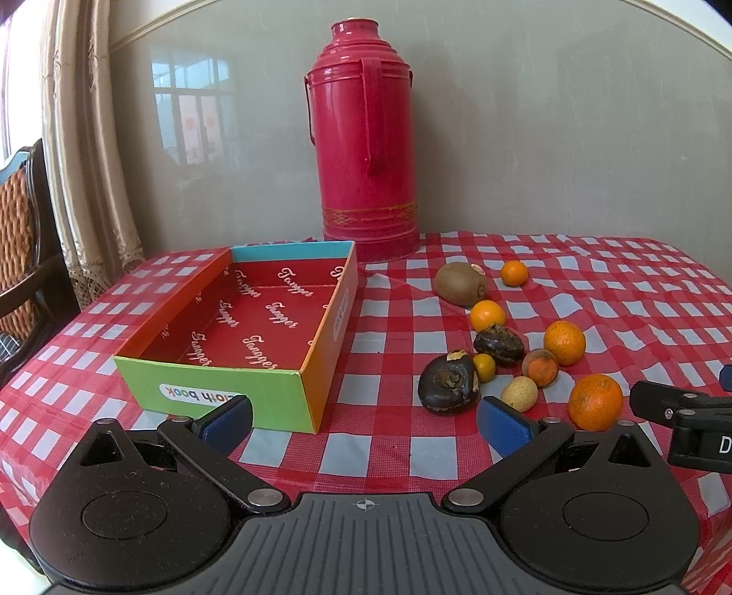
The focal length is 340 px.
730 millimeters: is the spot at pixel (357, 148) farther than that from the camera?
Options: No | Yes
No
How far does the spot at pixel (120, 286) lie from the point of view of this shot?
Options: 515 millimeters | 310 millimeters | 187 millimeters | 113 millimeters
515 millimeters
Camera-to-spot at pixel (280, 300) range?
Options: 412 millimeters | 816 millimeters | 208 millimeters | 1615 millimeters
412 millimeters
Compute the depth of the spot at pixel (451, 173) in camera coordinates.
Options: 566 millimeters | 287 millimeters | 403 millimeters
566 millimeters
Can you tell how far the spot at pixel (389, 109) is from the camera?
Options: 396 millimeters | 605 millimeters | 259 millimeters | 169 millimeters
396 millimeters
